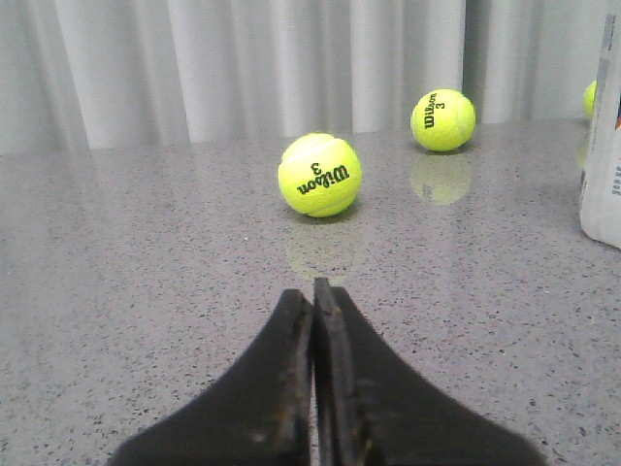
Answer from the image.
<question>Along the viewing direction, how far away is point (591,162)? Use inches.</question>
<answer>approx. 12.0 inches</answer>
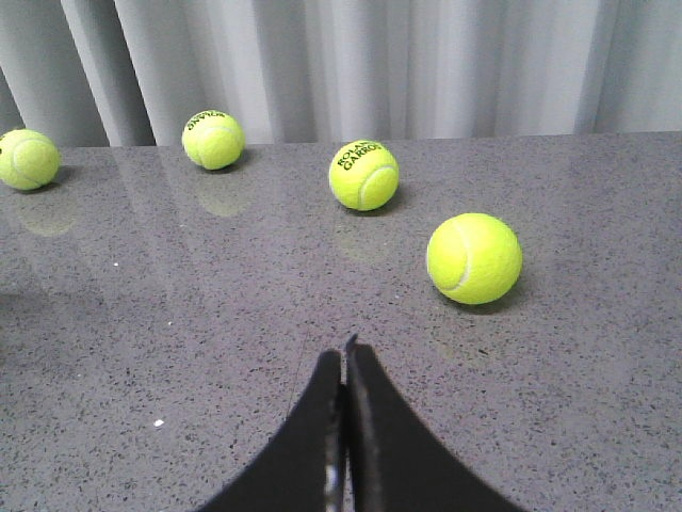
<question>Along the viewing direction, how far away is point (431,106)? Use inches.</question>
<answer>approx. 25.5 inches</answer>
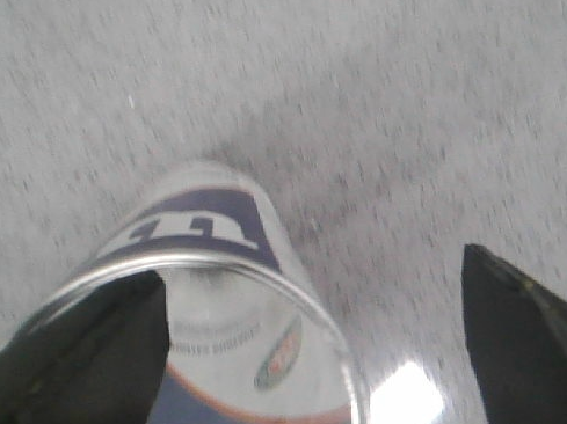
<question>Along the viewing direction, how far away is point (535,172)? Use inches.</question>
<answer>approx. 13.0 inches</answer>
